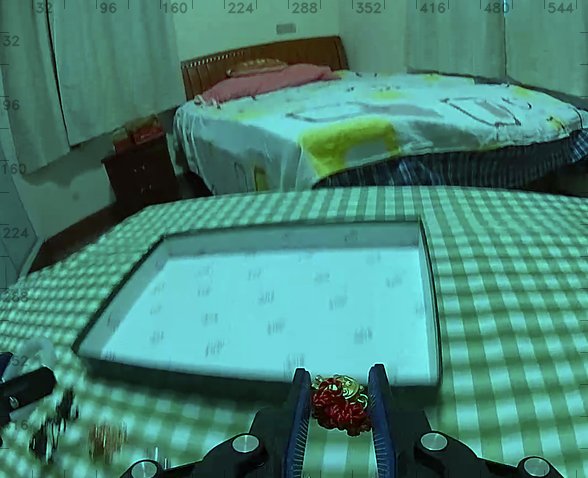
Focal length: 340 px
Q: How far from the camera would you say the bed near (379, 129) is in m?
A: ~0.65 metres
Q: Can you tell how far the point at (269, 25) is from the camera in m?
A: ~2.39 metres
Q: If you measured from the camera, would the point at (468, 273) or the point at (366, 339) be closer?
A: the point at (366, 339)
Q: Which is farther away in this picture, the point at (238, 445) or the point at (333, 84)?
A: the point at (333, 84)
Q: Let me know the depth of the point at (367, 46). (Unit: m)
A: ~2.37 metres
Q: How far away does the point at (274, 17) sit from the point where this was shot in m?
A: ~2.37 metres
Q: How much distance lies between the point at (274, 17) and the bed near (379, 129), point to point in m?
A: ~2.39 metres
